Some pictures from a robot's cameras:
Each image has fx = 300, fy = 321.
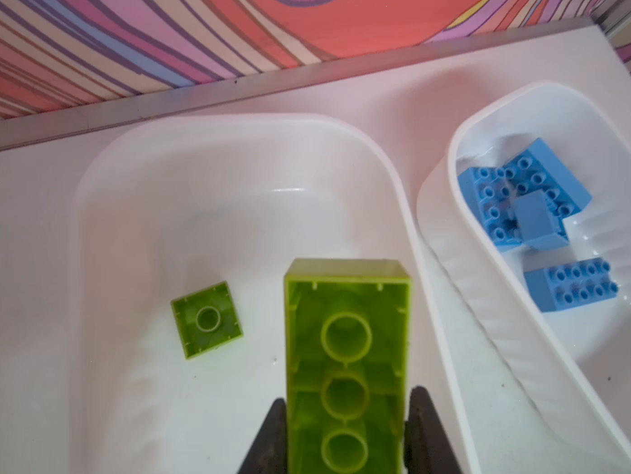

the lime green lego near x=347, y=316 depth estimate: 8 cm
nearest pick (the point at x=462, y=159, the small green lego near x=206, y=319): The small green lego near x=206, y=319
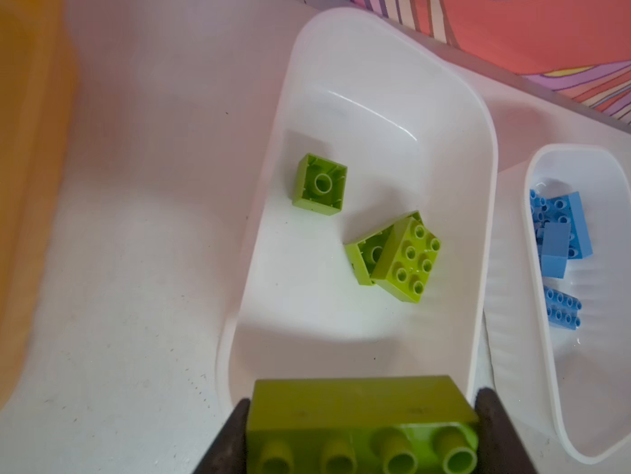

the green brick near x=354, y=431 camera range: 8 cm
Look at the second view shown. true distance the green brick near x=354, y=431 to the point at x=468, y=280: 17 cm
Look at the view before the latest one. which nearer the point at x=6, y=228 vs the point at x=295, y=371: The point at x=295, y=371
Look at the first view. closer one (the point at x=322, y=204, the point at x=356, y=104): The point at x=322, y=204
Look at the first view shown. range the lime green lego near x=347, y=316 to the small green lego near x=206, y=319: 12 cm
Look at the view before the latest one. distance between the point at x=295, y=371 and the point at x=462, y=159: 25 cm
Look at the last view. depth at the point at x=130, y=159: 19 cm
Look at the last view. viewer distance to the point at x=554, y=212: 32 cm
